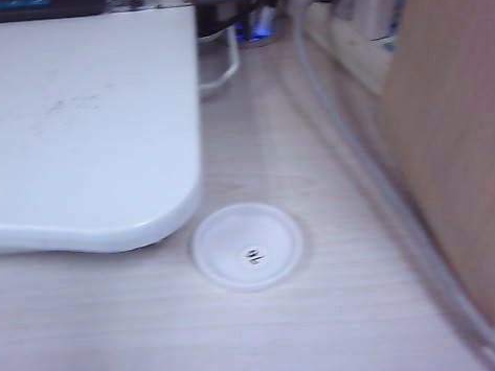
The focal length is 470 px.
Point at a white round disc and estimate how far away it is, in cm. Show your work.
Location: (246, 248)
Opposite edges: (190, 247), (304, 247)
Size in the image = 304 - 190 = 114 px
True size ≈ 7.2 cm
Depth = focal length · true size / size in the image = 470 · 7.2 / 114 = 29.7 cm
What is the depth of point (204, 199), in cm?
34.1
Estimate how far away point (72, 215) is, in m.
0.26
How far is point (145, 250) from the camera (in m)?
0.31
